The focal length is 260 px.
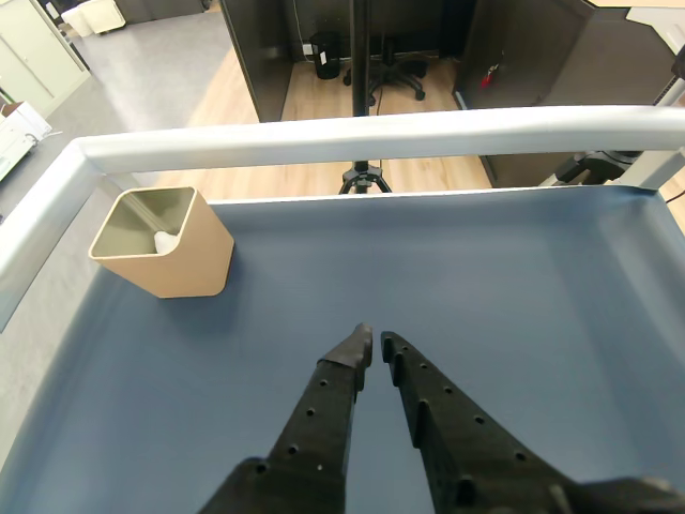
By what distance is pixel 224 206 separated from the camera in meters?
0.38

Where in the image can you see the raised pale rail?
[374,136]

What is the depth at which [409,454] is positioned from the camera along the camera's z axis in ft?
0.72

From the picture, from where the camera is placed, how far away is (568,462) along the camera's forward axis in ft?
0.69

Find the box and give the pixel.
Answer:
[170,262]
